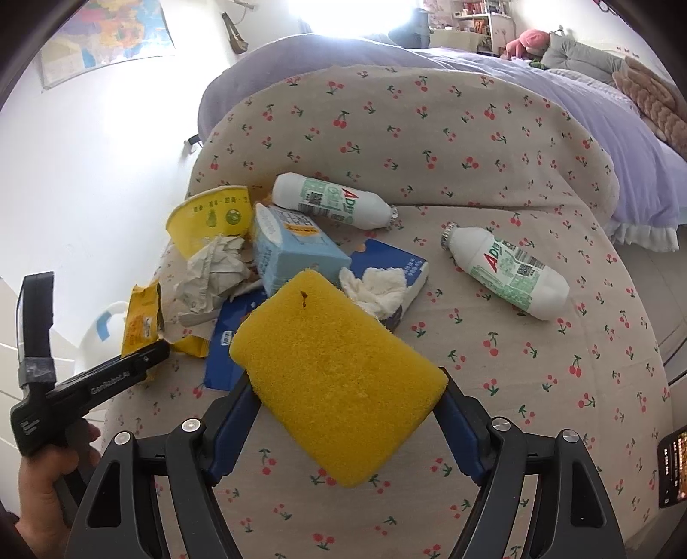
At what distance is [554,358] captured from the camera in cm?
14.7

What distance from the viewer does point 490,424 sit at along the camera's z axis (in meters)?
0.069

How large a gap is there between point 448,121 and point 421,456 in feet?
0.895

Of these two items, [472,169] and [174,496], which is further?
[472,169]

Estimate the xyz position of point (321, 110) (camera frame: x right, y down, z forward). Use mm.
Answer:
(-22, -177, 198)

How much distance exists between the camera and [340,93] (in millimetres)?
188

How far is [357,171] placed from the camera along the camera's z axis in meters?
0.233

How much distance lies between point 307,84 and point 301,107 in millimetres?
25

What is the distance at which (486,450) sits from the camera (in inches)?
2.44

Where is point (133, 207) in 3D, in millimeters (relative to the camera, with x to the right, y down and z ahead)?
(-735, -325, 653)

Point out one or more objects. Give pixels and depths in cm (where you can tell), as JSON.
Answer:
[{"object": "sponge", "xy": [338, 379], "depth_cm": 9.8}, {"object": "map", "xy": [107, 34]}, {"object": "purple bed", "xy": [558, 86]}, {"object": "phone", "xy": [674, 468]}]

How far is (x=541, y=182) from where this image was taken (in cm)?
22.1

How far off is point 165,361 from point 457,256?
28.7cm

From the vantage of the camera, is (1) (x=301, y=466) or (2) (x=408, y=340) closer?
(1) (x=301, y=466)

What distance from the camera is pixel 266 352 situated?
10.4 cm

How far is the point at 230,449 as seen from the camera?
71mm

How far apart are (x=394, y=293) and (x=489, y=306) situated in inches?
3.37

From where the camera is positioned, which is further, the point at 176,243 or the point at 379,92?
the point at 176,243
